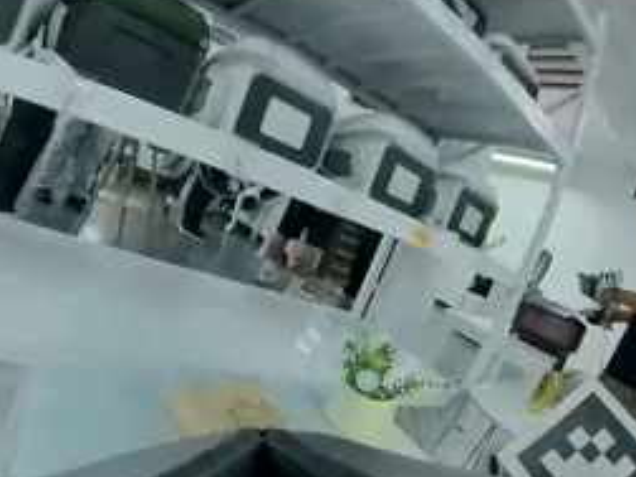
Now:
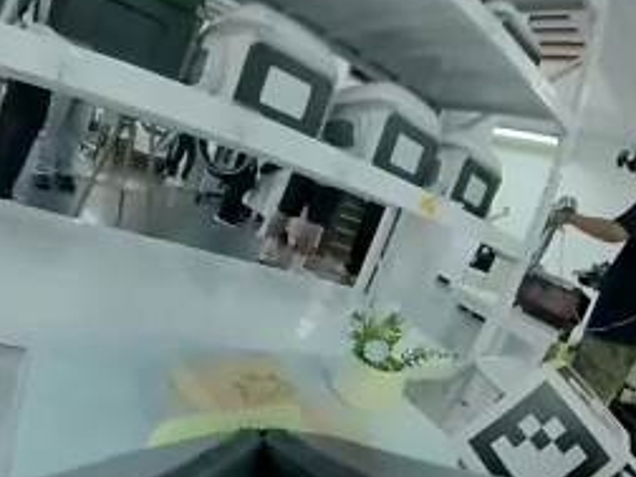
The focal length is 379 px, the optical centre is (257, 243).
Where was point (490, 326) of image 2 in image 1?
[486, 353]
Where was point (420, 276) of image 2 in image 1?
[415, 304]
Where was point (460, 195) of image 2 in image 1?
[456, 225]
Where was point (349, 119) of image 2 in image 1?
[347, 149]
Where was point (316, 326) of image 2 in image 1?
[312, 350]
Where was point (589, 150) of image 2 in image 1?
[587, 178]
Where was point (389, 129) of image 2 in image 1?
[387, 160]
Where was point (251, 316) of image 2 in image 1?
[245, 340]
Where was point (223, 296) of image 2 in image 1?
[219, 319]
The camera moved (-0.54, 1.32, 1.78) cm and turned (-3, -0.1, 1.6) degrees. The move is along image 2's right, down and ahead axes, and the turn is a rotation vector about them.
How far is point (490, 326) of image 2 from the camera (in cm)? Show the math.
Same point in image 1: (486, 353)
Lens distortion: too large to triangulate
Estimated depth ~ 111.8 cm
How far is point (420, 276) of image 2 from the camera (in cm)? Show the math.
Same point in image 1: (415, 304)
Lens distortion: too large to triangulate
Estimated depth ~ 156.1 cm
